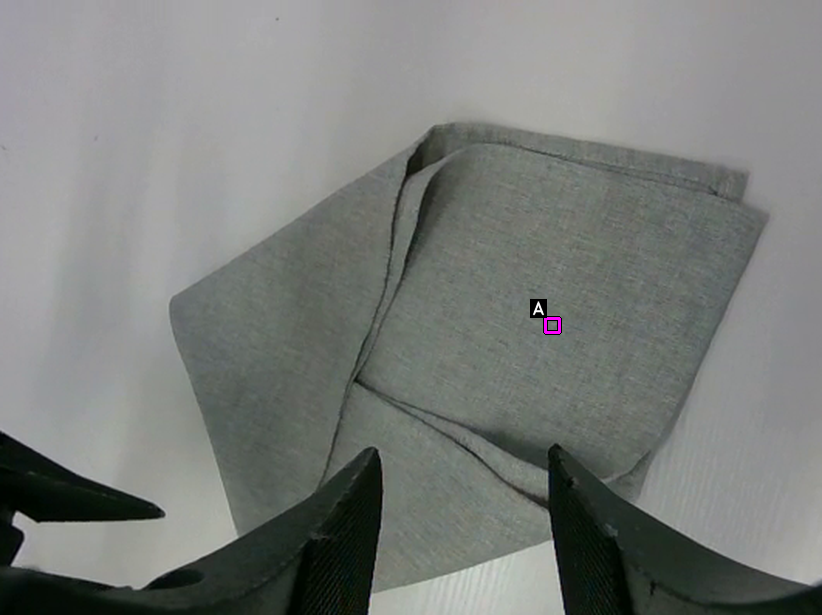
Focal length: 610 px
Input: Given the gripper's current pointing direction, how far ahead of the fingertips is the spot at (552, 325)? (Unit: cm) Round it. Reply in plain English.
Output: 15 cm along the approach axis.
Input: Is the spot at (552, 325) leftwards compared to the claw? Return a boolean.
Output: false
